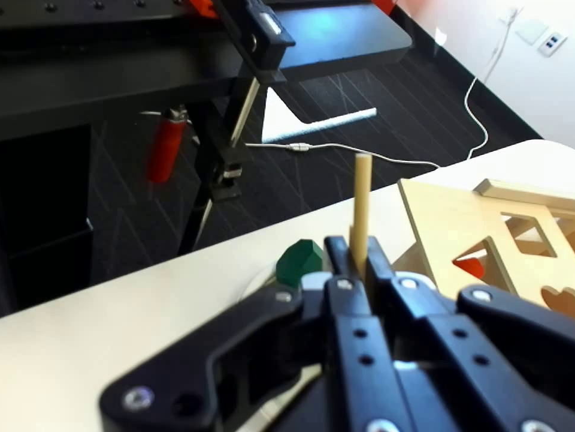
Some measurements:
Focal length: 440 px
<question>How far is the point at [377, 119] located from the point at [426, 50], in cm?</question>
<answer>Approximately 101 cm</answer>
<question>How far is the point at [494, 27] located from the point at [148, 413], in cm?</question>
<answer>Approximately 289 cm</answer>
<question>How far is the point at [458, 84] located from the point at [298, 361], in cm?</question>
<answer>Approximately 283 cm</answer>
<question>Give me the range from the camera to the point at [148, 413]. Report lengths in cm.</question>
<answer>Approximately 8 cm</answer>
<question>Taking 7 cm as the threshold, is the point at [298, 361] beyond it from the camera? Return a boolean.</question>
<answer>True</answer>
